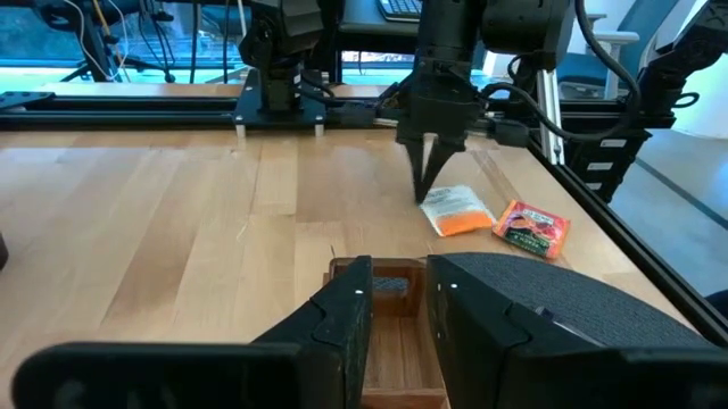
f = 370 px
What side-to-side motion aligns the claw with the red sachet near x=530, y=224? Right: 158 mm.
how far till the fingertips are even with the red sachet near x=530, y=224 Approx. 256 mm.
